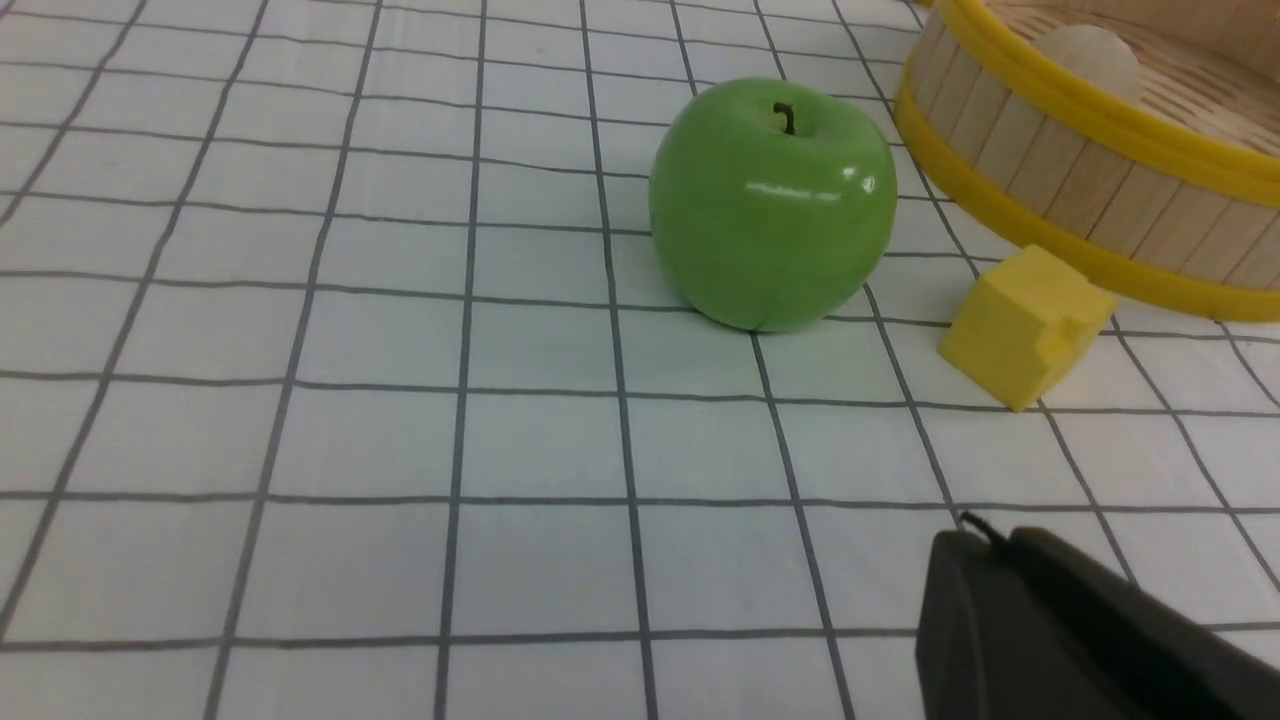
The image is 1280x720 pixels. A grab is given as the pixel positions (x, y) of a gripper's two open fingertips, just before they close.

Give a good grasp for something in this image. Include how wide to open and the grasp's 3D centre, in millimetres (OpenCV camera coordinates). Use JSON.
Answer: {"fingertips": [[640, 158], [902, 259]], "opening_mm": 89, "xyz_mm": [39, -52, 287]}

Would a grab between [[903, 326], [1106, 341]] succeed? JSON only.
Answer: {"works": true}

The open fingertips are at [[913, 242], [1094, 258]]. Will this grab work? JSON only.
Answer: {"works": false, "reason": "misses"}

